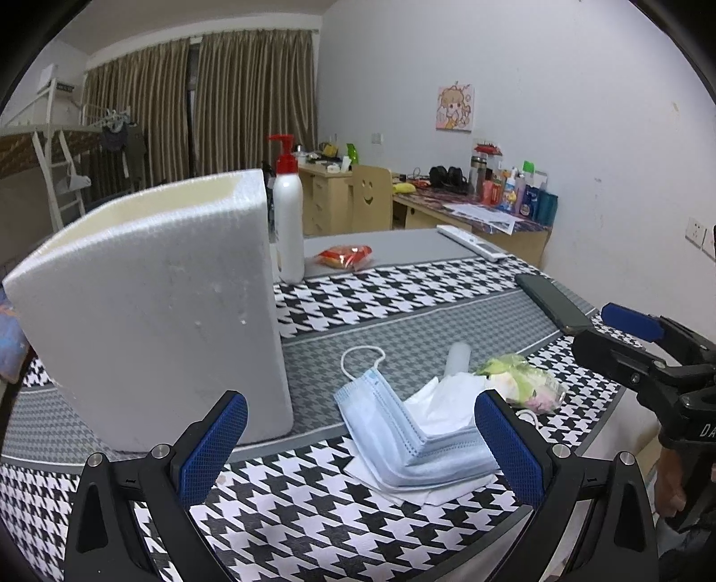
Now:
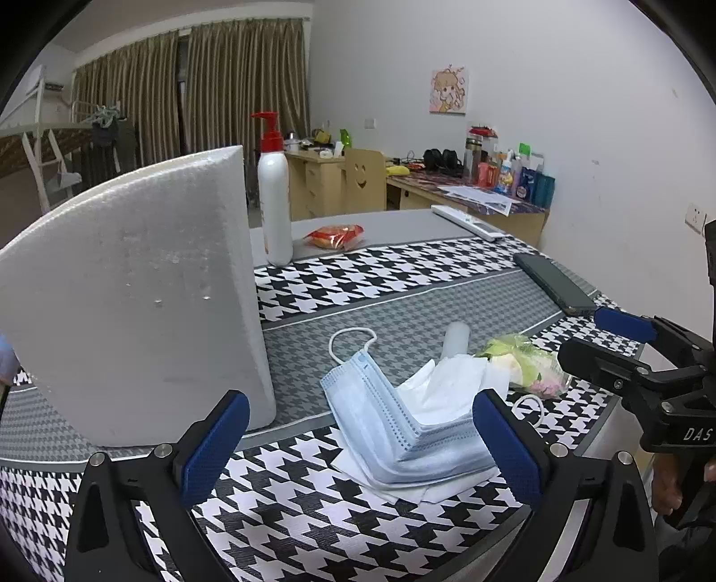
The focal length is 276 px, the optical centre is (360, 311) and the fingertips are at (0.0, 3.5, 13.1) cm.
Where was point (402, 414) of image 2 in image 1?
[409, 425]
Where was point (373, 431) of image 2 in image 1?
[383, 440]
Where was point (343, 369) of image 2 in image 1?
[355, 385]
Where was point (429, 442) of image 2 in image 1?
[433, 449]
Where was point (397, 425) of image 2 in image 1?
[405, 434]
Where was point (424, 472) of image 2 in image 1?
[428, 476]
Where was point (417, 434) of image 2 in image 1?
[423, 442]
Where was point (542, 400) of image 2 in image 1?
[536, 415]
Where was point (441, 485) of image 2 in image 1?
[442, 489]
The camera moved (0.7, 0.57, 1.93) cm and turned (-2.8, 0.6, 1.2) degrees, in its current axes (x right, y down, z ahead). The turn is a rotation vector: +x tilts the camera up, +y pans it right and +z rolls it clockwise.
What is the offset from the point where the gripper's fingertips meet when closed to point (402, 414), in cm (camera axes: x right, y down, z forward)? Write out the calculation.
Match in image 1: (409, 425)
Lens distortion: small
Without the rotation = (409, 425) rotated by (2.8, -0.6, -1.2) degrees = (407, 408)
Shift in y = 408 - 414 = -6 px, too small to triangulate
Estimated depth: about 12.9 cm
Right of the camera: about 2.1 cm
Down from the camera: about 5.1 cm
From the fingertips = (right, down, depth) - fingertips = (2.1, 5.1, 12.9) - (0.0, 3.5, 13.1) = (2.1, 1.6, -0.2) cm
Between the fingers? maybe
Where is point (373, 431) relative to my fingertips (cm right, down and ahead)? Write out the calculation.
Match in image 1: (383, 440)
Lens distortion: small
Without the rotation = (383, 440) rotated by (2.8, -0.6, -1.2) degrees = (382, 423)
Shift in x = 382 - 373 = 9 px, too small to triangulate
Estimated depth: about 13.8 cm
Right of the camera: about 0.7 cm
Down from the camera: about 6.4 cm
From the fingertips = (right, down, depth) - fingertips = (0.7, 6.4, 13.8) - (0.0, 3.5, 13.1) = (0.7, 2.9, 0.7) cm
Between the fingers? no
